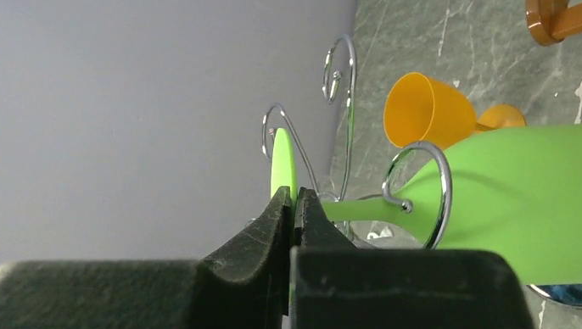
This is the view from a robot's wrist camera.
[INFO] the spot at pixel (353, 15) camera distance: 84 centimetres.
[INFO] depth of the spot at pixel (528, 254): 15 centimetres.
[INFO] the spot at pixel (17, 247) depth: 65 centimetres.
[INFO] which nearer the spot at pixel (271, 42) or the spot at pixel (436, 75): The spot at pixel (436, 75).
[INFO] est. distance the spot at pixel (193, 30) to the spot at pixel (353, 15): 37 centimetres.
